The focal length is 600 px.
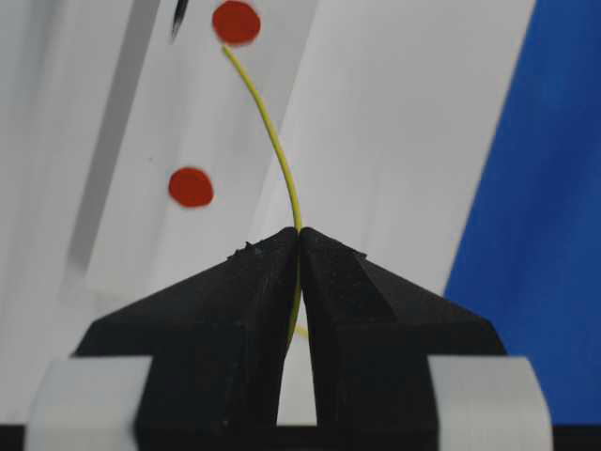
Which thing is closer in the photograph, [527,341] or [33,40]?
[33,40]

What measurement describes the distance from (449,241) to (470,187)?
24mm

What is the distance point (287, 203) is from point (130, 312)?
0.536ft

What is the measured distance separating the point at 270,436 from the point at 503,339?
222 mm

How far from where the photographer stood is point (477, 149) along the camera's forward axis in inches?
9.71

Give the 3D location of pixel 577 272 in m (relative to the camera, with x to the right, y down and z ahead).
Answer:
(0.128, 0.022, 0.264)

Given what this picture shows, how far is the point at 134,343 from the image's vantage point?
0.07m

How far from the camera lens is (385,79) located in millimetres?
239

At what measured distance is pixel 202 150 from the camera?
0.717 ft

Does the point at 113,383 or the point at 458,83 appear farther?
the point at 458,83

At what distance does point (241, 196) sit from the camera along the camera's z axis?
0.727 feet

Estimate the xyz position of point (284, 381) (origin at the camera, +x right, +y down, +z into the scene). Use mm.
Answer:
(-2, 68, 254)

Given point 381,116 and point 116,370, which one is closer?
point 116,370

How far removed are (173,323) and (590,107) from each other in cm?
23.7

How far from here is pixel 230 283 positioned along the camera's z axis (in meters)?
0.10

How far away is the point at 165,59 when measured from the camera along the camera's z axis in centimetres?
21.3

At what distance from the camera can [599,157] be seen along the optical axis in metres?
0.26
